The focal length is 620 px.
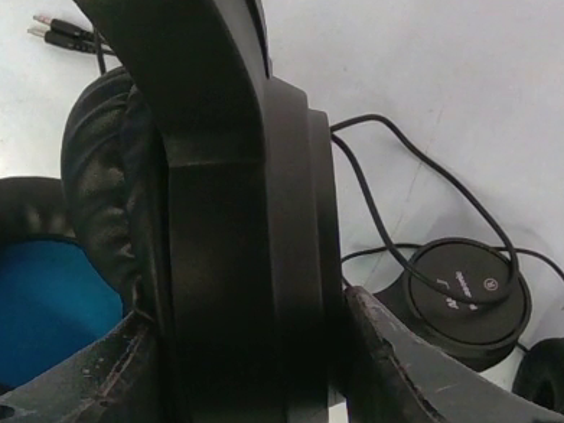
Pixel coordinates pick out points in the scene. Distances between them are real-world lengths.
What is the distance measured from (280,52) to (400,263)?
0.496 feet

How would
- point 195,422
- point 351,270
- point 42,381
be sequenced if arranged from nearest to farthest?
point 42,381
point 195,422
point 351,270

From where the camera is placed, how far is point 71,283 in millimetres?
202

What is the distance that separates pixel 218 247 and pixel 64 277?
112 millimetres

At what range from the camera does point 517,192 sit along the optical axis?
37.7cm

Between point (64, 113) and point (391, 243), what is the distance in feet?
0.699

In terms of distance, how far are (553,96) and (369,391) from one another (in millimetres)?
342

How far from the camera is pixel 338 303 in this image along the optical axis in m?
0.122

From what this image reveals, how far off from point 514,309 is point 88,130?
0.850ft

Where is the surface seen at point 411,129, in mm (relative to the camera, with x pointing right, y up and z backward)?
(79, 50, -385)

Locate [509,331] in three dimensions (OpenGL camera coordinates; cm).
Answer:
(11.4, -6.0, -31.2)

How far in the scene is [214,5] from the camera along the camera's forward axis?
93 millimetres

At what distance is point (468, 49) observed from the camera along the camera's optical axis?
0.400 m

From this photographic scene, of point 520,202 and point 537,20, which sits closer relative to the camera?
point 520,202

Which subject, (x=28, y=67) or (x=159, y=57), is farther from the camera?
(x=28, y=67)

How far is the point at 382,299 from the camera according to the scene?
1.074 ft

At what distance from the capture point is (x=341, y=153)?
379 mm

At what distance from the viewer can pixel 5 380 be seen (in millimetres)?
173

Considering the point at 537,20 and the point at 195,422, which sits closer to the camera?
the point at 195,422

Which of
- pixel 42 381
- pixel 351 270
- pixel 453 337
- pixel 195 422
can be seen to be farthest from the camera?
pixel 351 270

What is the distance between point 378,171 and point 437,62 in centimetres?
8.3

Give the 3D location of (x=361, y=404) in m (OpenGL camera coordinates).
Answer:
(0.015, -0.037, -0.117)

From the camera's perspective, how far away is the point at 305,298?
0.115 m
